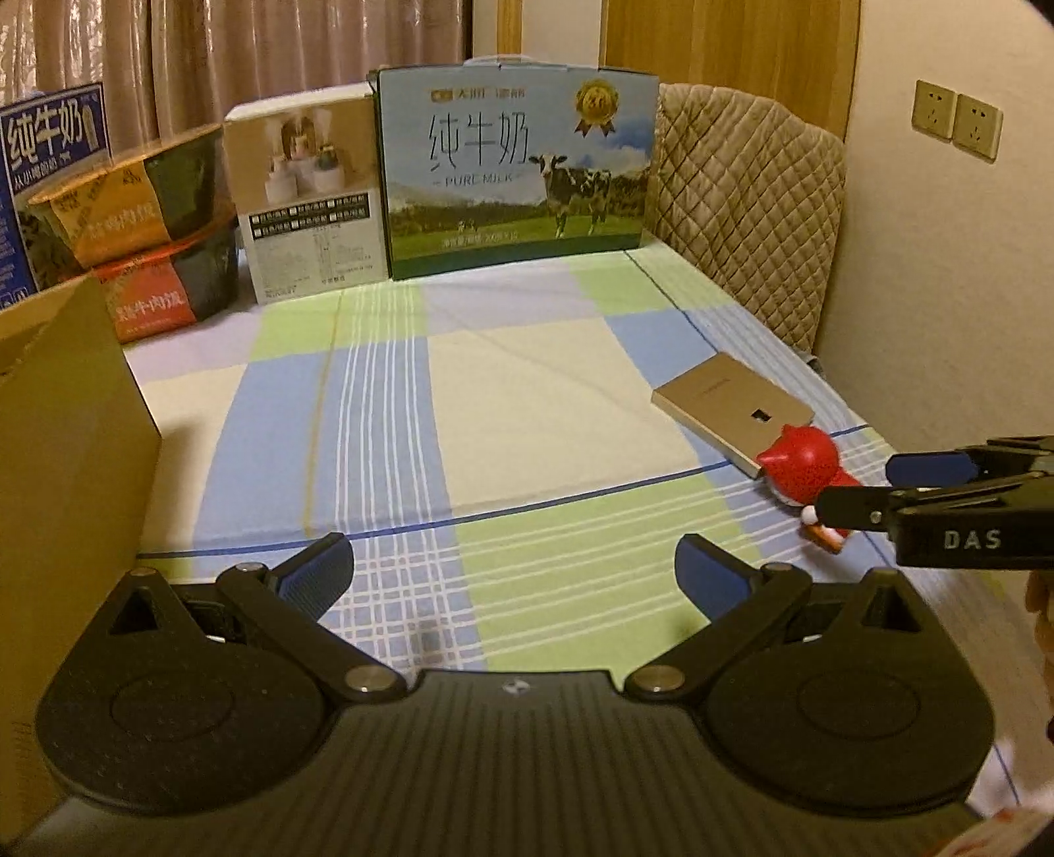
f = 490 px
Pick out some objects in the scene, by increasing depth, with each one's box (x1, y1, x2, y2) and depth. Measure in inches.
1. red toy figurine: [757, 425, 861, 553]; 8.9 in
2. brown cardboard box: [652, 353, 814, 479]; 11.7 in
3. instant noodle bowl: [93, 202, 237, 343]; 13.5 in
4. white brown product box: [223, 83, 388, 303]; 14.0 in
5. blue green milk carton: [374, 62, 658, 279]; 15.8 in
6. beige quilted chair: [646, 84, 845, 351]; 23.4 in

